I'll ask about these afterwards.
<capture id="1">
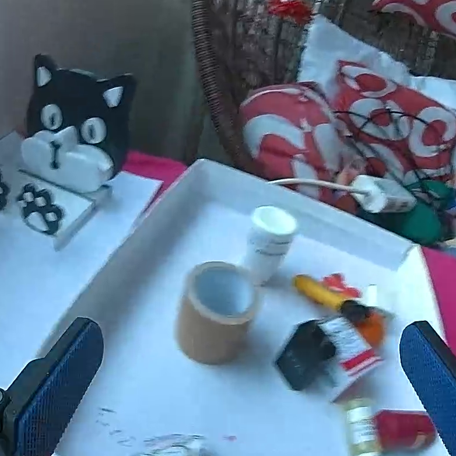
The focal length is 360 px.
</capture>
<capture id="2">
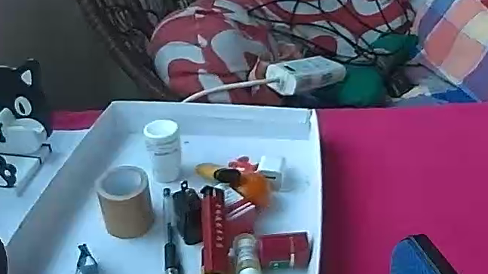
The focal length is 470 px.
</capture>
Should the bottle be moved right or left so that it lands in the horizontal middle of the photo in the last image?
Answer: right
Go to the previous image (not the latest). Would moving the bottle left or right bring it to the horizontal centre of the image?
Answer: left
